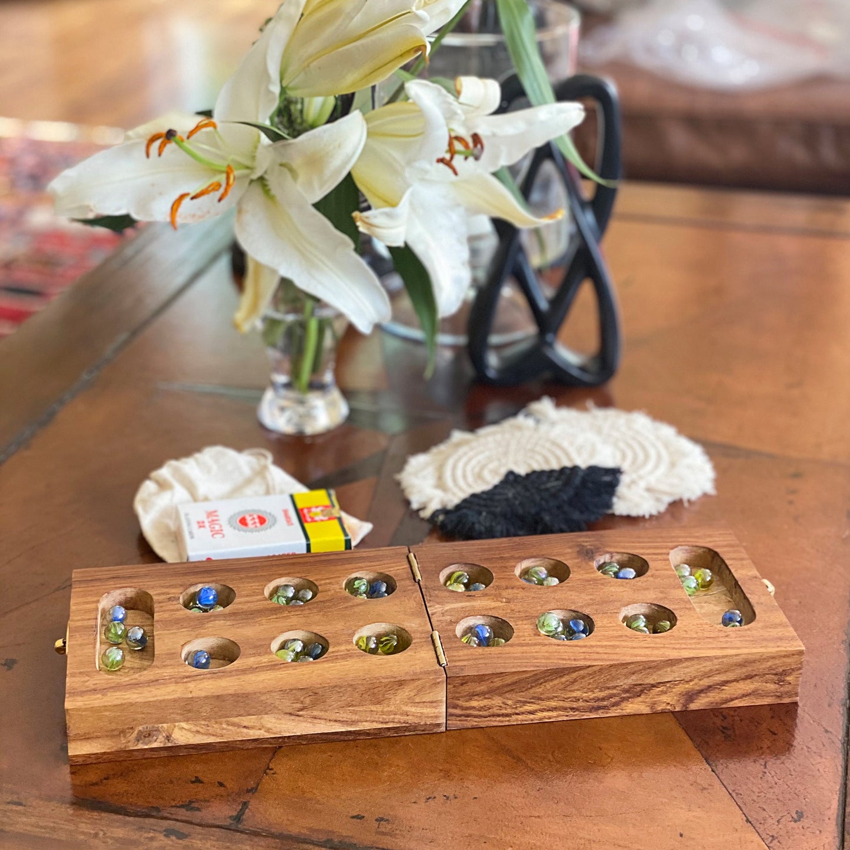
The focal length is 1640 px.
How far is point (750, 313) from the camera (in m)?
1.24
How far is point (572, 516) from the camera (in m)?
0.95
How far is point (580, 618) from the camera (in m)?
0.84
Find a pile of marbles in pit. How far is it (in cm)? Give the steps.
Position in the image: (120, 637)
Edges: (113, 672), (125, 609)
Span in pixels = √((125 − 113)² + (672 − 609)²) = 64 px
Actual span ≈ 3.2 cm
Depth = focal length × actual span ÷ span in pixels = 1640 × 3.2 ÷ 64 = 82.0 cm
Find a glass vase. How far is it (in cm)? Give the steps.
Position in the image: (301, 366)
Edges: (296, 287), (305, 435)
Span in pixels = √((305 − 296)² + (435 − 287)²) = 148 px
Actual span ≈ 9.3 cm
Depth = focal length × actual span ÷ span in pixels = 1640 × 9.3 ÷ 148 = 103.1 cm
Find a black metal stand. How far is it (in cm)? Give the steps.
Position in the image: (573, 263)
Edges: (532, 378), (593, 77)
Span in pixels = √((593 − 532)² + (378 − 77)²) = 307 px
Actual span ≈ 20.7 cm
Depth = focal length × actual span ÷ span in pixels = 1640 × 20.7 ÷ 307 = 110.6 cm
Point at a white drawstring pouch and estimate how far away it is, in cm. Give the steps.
Position in the image: (212, 486)
Edges: (133, 502), (370, 523)
Span in pixels = √((370 − 133)² + (523 − 502)²) = 238 px
Actual span ≈ 14.1 cm
Depth = focal length × actual span ÷ span in pixels = 1640 × 14.1 ÷ 238 = 97.2 cm
